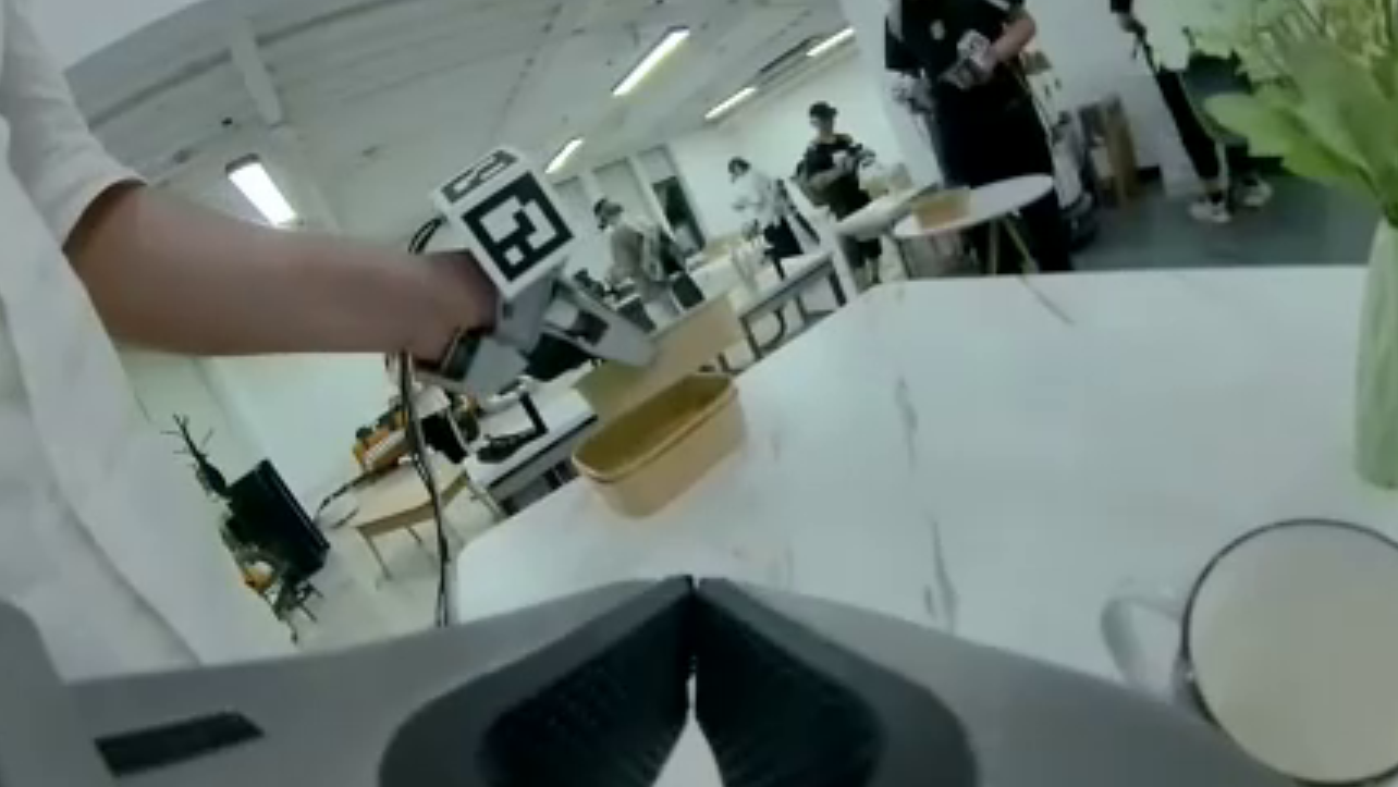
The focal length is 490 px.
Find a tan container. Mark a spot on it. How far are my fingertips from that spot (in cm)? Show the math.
Where the fingertips would meet: pixel (672, 566), depth ≈ 10.7 cm
Tan container: pixel (625, 468), depth ≈ 41.6 cm
Forward = object depth − fingertip depth = 41.6 − 10.7 = 30.9 cm
Right of the fingertips ≈ -6.0 cm
Down from the fingertips ≈ 6.3 cm
Straight-line distance = √(forward² + right² + down²) = √(30.9² + (-6.0)² + 6.3²) = 32.1 cm
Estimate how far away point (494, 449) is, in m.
1.72
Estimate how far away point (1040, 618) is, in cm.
18.6
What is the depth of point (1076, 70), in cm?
269.8
